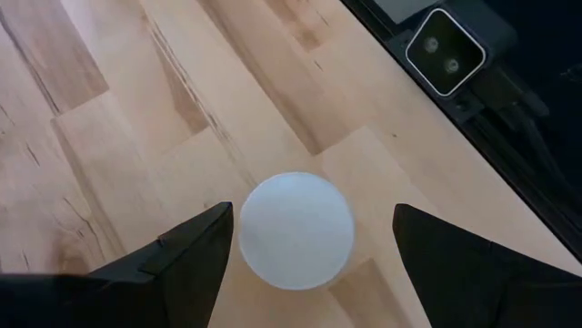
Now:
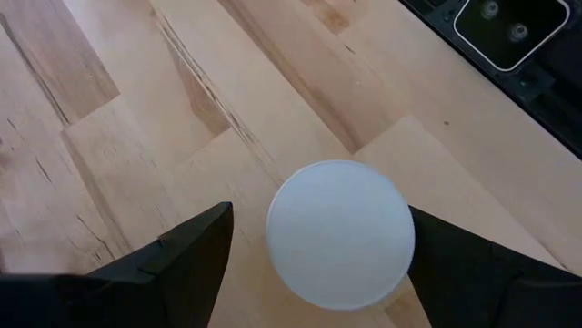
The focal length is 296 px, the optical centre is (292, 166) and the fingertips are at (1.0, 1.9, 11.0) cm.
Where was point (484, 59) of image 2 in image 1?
[428, 84]
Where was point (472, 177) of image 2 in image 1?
[412, 182]
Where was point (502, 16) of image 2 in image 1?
[440, 51]
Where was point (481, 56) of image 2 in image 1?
[426, 81]
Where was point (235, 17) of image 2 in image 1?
[220, 30]
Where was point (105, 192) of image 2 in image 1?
[91, 177]
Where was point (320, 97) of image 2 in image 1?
[290, 105]
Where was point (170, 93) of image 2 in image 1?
[156, 92]
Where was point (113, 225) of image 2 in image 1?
[97, 207]
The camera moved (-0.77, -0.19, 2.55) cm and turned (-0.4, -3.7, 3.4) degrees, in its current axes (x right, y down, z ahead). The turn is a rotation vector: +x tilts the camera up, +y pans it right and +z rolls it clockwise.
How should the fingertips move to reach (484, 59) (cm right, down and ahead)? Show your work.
In image 1: (428, 84)
Lens distortion: small
Without the rotation = (428, 84) rotated by (0.4, 3.7, -3.4) degrees = (447, 70)
Shift in x = 447 − 484 = -37 px
Pixels from centre = 447 − 292 = 155 px
Depth = (focal length × move right − pixels from centre × move ahead) / shift = (296 × (-0.77) − 155 × 2.55) / (-37) = (-227.92 − 395.25) / (-37) = -623.17 / (-37) = 16.8 cm
Right of the camera = (x − centre x) × depth / focal length = (484 − 292) × 16.8 / 296 = 10.9 cm
Down from the camera = (y − centre y) × depth / focal length = (59 − 166) × 16.8 / 296 = -6.1 cm
Offset = (right, down, depth) − fingertips = (10.9, -6.1, 16.8) − (1.0, 1.9, 11.0) = (9.9, -8.0, 5.8) cm
Between the fingers? no
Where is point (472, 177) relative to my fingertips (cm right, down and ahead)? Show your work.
In image 1: (412, 182)
Lens distortion: small
Without the rotation = (412, 182) rotated by (0.4, 3.7, -3.4) degrees = (436, 172)
Shift in x = 436 − 472 = -36 px
Pixels from centre = 436 − 292 = 144 px
Depth = (focal length × move right − pixels from centre × move ahead) / shift = (296 × (-0.77) − 144 × 2.55) / (-36) = (-227.92 − 367.2) / (-36) = -595.12 / (-36) = 16.5 cm
Right of the camera = (x − centre x) × depth / focal length = (472 − 292) × 16.5 / 296 = 10.0 cm
Down from the camera = (y − centre y) × depth / focal length = (177 − 166) × 16.5 / 296 = 0.6 cm
Offset = (right, down, depth) − fingertips = (10.0, 0.6, 16.5) − (1.0, 1.9, 11.0) = (9.0, -1.3, 5.5) cm
Between the fingers? no
